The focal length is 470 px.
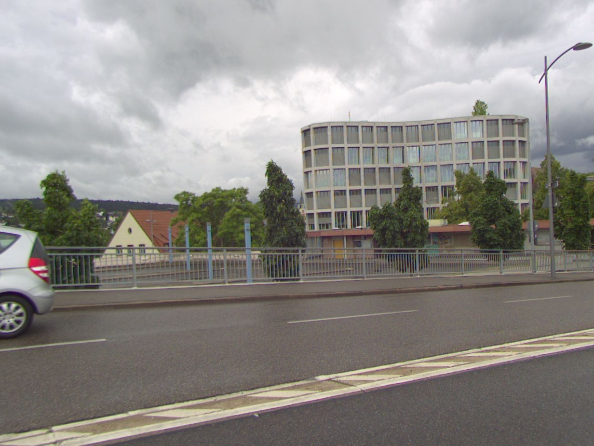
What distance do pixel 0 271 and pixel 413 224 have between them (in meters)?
13.8

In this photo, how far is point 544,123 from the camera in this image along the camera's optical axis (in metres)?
18.7

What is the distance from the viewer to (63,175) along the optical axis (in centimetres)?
1269

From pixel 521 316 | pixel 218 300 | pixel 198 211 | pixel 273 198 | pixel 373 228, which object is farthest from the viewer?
pixel 198 211

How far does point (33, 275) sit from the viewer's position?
6.97m

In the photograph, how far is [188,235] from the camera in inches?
2303

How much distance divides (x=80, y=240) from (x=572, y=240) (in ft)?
80.7

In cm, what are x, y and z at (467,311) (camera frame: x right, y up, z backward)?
(323, -161, -890)

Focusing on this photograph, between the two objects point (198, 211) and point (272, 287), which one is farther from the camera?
point (198, 211)

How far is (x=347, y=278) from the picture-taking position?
48.6 ft

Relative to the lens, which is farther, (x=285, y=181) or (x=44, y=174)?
(x=285, y=181)

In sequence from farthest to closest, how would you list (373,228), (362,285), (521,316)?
(373,228) > (362,285) > (521,316)

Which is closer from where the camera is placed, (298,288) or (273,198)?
(298,288)

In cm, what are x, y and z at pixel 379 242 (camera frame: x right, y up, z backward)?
(333, -75, -1901)

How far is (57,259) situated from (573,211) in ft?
84.6

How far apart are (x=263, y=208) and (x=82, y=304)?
333 inches

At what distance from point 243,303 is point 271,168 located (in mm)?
6536

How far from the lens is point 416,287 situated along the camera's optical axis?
1372 cm

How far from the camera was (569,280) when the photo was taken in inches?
654

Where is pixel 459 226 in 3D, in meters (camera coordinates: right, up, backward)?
(15.27, -0.27, -44.22)

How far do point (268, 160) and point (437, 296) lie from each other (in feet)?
23.1

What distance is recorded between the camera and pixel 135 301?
10086 mm

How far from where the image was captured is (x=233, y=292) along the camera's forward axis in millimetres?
11249
